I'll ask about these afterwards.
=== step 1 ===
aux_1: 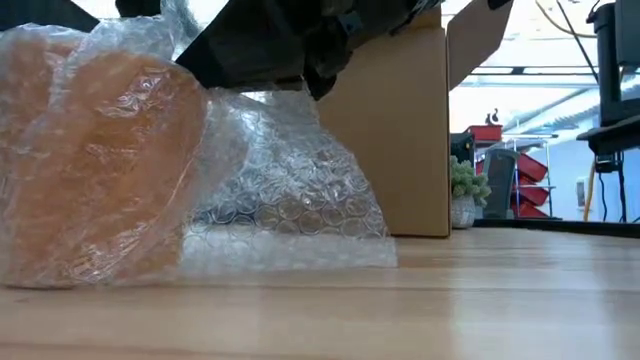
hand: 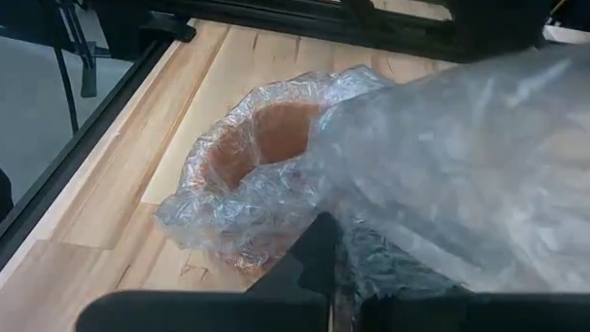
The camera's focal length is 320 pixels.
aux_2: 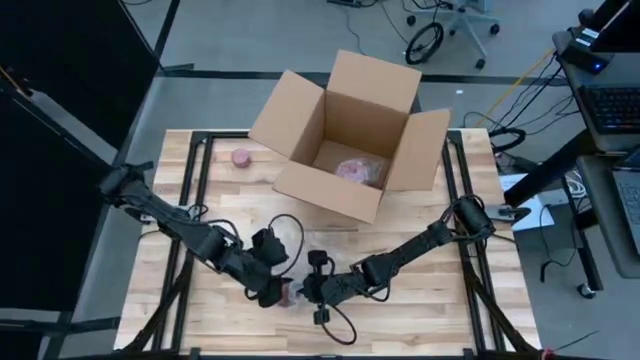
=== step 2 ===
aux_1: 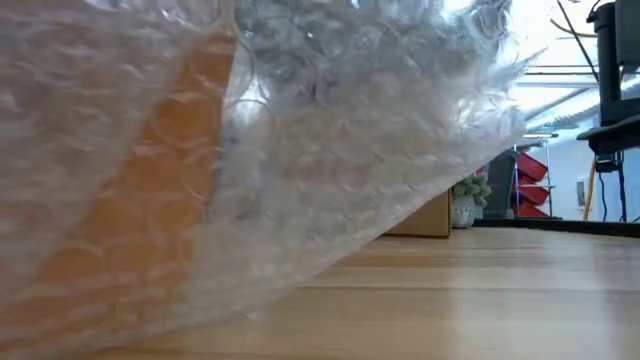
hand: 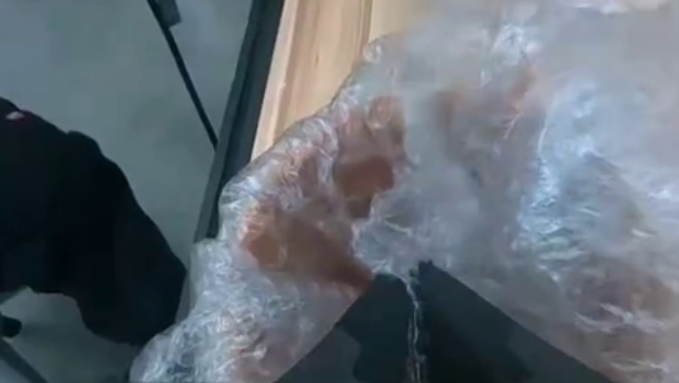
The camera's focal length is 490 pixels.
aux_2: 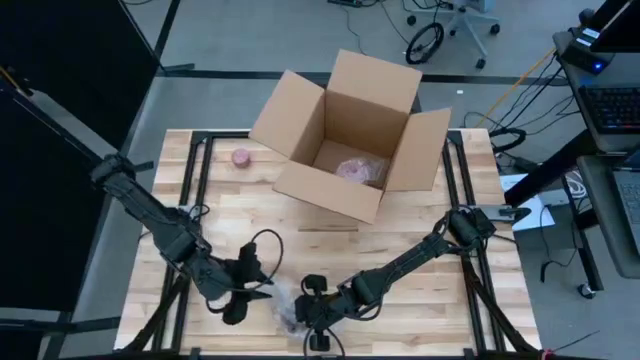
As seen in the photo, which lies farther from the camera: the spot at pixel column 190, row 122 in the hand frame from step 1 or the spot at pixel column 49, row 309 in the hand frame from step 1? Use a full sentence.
Given the spot at pixel column 190, row 122 in the hand frame from step 1 and the spot at pixel column 49, row 309 in the hand frame from step 1, the farther one from the lens is the spot at pixel column 190, row 122 in the hand frame from step 1.

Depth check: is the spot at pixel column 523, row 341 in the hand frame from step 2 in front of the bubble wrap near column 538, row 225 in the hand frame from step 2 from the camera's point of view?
yes

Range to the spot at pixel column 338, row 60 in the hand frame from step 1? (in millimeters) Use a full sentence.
The spot at pixel column 338, row 60 in the hand frame from step 1 lies at roughly 333 mm from the camera.

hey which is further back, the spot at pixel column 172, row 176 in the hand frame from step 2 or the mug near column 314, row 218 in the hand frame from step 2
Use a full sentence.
Of the spot at pixel column 172, row 176 in the hand frame from step 2 and the mug near column 314, row 218 in the hand frame from step 2, the camera is farther from the spot at pixel column 172, row 176 in the hand frame from step 2.

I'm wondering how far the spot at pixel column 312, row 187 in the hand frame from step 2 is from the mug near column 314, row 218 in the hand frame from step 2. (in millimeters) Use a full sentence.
The distance from the mug near column 314, row 218 in the hand frame from step 2 to the spot at pixel column 312, row 187 in the hand frame from step 2 is 8 mm.

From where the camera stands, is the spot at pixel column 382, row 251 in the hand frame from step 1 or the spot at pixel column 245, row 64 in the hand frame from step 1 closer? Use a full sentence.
Between the spot at pixel column 382, row 251 in the hand frame from step 1 and the spot at pixel column 245, row 64 in the hand frame from step 1, the one that comes first in depth is the spot at pixel column 382, row 251 in the hand frame from step 1.

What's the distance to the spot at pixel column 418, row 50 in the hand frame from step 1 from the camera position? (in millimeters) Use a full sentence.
The camera sees the spot at pixel column 418, row 50 in the hand frame from step 1 at a depth of 373 mm.

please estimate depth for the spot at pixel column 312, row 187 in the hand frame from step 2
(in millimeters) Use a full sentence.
The depth of the spot at pixel column 312, row 187 in the hand frame from step 2 is 132 mm.

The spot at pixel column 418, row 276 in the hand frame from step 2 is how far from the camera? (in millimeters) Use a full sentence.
The photo places the spot at pixel column 418, row 276 in the hand frame from step 2 at a depth of 96 mm.

